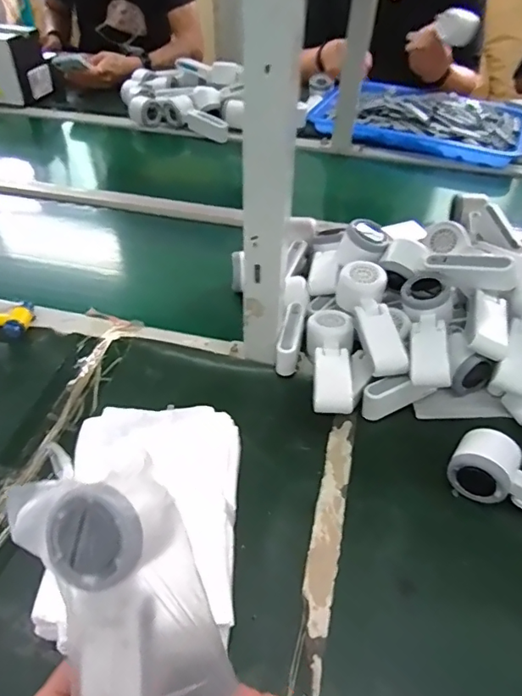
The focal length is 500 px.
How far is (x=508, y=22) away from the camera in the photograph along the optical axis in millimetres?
2234

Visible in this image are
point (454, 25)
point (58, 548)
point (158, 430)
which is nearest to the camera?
point (58, 548)

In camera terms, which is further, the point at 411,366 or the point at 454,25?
the point at 454,25

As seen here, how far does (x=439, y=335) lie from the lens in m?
0.57

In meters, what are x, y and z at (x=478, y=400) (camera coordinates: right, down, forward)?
(0.260, 0.064, 0.599)

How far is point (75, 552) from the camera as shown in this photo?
26.8cm

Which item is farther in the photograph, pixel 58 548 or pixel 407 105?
pixel 407 105

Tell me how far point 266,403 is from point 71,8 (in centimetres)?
152.2

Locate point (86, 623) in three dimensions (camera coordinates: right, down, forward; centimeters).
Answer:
(-10.1, 15.9, 27.9)

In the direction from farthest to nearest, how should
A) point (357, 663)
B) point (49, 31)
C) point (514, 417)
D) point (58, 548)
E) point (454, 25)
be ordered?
point (49, 31)
point (454, 25)
point (514, 417)
point (357, 663)
point (58, 548)

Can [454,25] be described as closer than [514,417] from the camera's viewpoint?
No

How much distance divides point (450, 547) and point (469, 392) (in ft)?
0.67

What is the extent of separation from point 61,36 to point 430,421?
5.338ft

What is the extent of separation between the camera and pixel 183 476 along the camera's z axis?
1.536ft

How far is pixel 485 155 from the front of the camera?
3.499 ft

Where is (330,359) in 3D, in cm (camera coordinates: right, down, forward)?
(8.0, 1.4, 58.2)

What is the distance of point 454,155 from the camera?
3.587 ft

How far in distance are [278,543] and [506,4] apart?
2.58m

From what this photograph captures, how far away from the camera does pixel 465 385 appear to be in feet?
1.94

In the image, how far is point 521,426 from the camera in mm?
569

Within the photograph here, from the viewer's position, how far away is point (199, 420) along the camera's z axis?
1.705 feet

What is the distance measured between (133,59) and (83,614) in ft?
4.63

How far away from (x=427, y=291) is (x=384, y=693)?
16.57 inches
